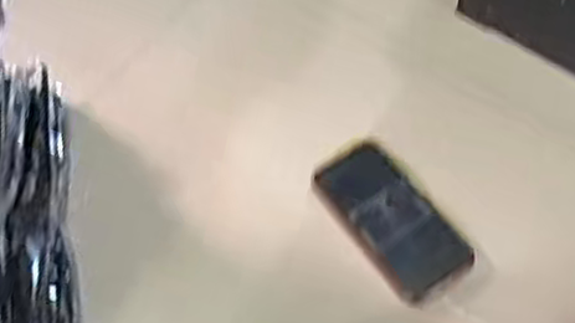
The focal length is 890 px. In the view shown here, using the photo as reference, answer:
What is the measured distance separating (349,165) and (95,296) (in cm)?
28.4

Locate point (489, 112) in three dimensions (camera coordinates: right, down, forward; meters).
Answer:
(0.211, -0.051, 0.921)

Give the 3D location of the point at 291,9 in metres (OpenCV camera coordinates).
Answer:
(0.004, -0.171, 1.004)

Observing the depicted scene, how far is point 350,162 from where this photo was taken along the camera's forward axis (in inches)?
34.36

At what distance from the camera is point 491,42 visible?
958mm

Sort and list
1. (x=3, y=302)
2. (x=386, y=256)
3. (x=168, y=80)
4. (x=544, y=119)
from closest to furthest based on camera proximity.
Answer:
(x=3, y=302) → (x=386, y=256) → (x=544, y=119) → (x=168, y=80)

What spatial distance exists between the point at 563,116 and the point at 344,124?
0.228m

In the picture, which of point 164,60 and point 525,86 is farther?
point 164,60

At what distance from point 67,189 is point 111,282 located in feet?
0.340

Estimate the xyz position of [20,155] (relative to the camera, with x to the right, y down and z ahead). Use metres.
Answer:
(-0.242, -0.005, 0.815)

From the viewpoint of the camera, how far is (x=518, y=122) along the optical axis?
35.95 inches

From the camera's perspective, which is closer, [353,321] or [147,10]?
[353,321]

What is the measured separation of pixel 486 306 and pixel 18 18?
2.098 feet

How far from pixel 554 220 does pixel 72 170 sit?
48.2cm

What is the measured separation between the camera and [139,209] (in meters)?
0.929

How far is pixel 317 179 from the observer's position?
869mm

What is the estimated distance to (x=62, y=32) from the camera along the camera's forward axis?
1.060m

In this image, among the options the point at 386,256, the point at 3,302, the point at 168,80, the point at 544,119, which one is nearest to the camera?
the point at 3,302

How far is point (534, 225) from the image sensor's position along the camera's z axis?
84.7cm

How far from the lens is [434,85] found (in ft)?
3.090

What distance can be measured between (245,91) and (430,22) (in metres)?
0.221

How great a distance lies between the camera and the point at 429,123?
35.93 inches

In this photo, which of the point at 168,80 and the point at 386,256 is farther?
the point at 168,80
